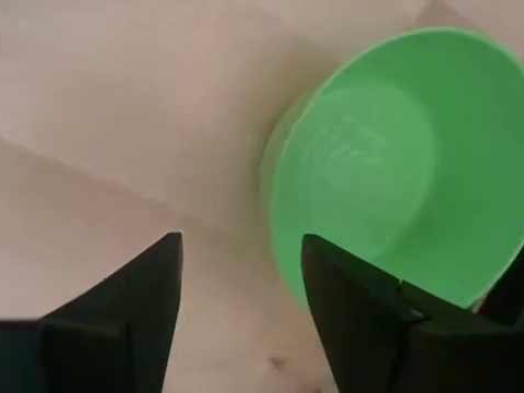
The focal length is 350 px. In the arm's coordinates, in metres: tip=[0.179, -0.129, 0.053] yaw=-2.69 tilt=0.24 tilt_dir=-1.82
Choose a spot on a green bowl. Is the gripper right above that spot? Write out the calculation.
Green bowl: pixel (407, 153)
Where the gripper would land: (212, 214)
Offset right in the picture ~ 0.096 m
Offset up in the picture ~ 0.029 m
Picture right, in the arm's axes = (cos(yaw), sin(yaw)) = (cos(-2.69), sin(-2.69)) = (-0.900, -0.436)
Picture up, in the arm's axes = (-sin(yaw), cos(yaw)) = (0.436, -0.900)
Move = offset right * picture right + offset up * picture up = 0.096 * (-0.900, -0.436) + 0.029 * (0.436, -0.900) = (-0.074, -0.068) m
New position = tip + move = (0.179, -0.129) + (-0.074, -0.068) = (0.105, -0.197) m
Length of the move = sqrt((-0.074)**2 + (-0.068)**2) = 0.100 m
Lined up (within 0.02 m)? 0.100 >= 0.02, so no
